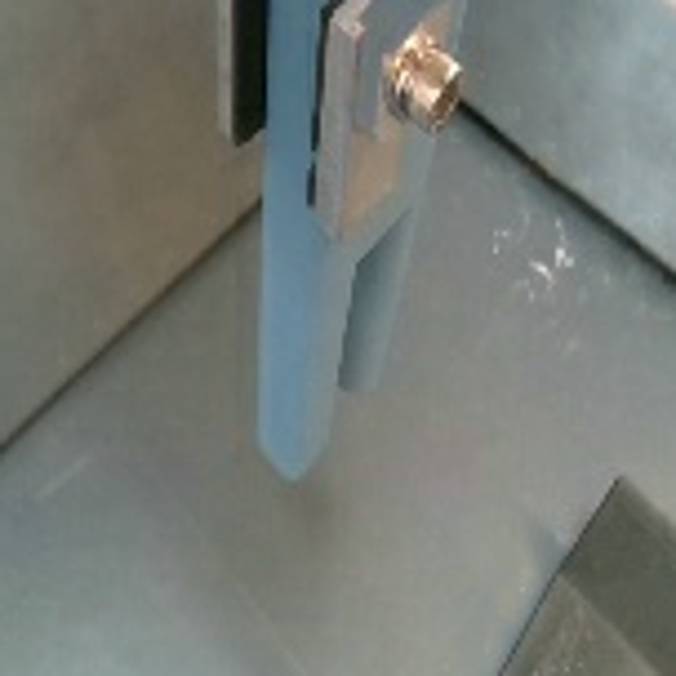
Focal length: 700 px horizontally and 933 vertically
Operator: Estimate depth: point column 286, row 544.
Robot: 31.5 centimeters
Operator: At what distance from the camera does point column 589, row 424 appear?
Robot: 35.7 centimeters
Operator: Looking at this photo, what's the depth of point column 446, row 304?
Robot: 37.8 centimeters
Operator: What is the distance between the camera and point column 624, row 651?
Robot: 30.6 centimeters
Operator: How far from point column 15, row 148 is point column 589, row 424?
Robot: 29.1 centimeters
